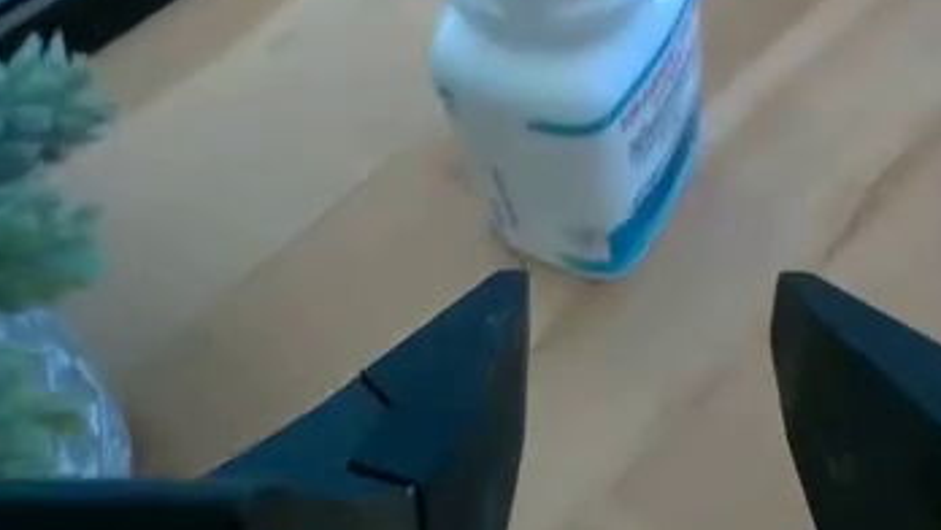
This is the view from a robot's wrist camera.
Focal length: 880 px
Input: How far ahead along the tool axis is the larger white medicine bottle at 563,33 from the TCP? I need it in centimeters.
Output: 3.8 centimeters
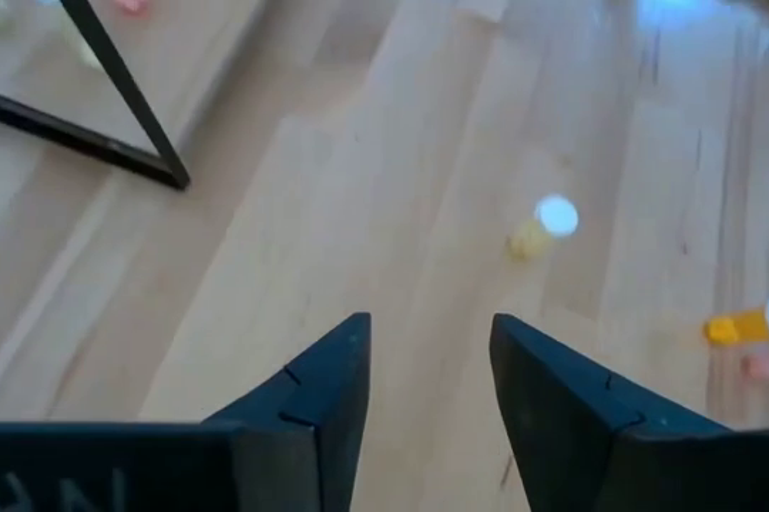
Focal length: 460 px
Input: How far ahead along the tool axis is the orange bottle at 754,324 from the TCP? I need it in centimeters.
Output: 19.6 centimeters
